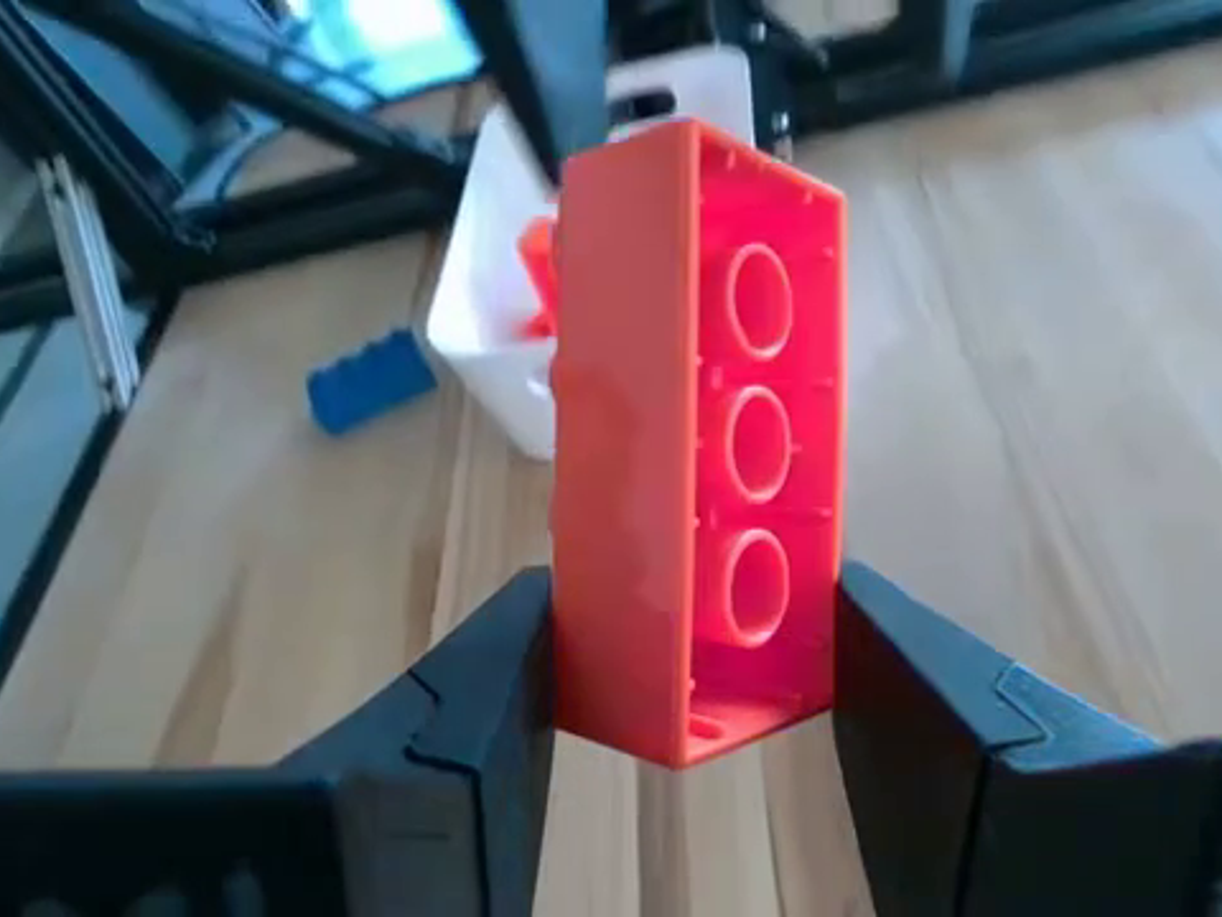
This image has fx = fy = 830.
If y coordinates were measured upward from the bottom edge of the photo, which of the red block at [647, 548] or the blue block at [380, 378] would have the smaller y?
The red block.
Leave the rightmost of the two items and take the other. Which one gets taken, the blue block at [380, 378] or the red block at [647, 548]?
The blue block.
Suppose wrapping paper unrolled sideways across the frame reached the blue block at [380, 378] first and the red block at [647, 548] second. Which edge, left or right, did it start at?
Left.
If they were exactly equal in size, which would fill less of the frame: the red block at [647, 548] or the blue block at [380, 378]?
The blue block.
